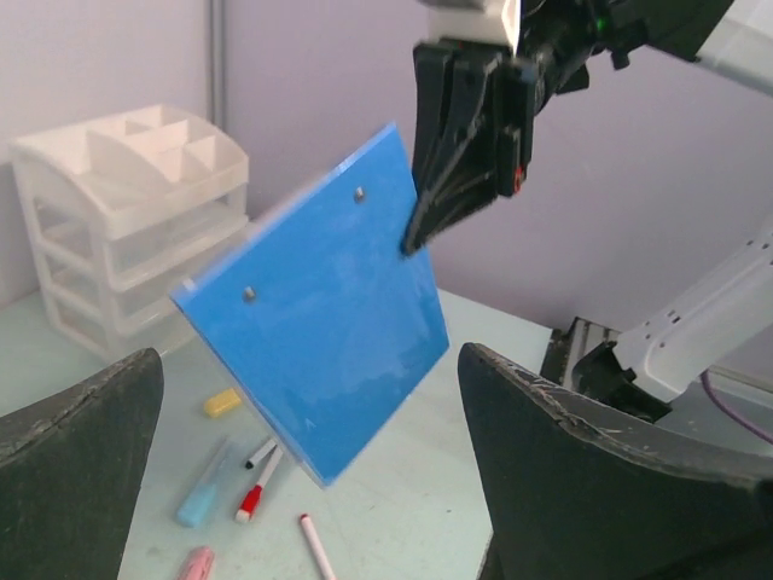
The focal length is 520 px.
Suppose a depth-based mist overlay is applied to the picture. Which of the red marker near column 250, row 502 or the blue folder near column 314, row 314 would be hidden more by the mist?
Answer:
The red marker
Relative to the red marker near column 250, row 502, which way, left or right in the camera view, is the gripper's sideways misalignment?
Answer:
Right
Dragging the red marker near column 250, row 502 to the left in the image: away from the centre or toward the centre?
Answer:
Away from the centre
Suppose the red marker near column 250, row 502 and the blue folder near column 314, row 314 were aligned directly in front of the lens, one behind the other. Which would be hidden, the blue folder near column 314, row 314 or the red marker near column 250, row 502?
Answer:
The red marker
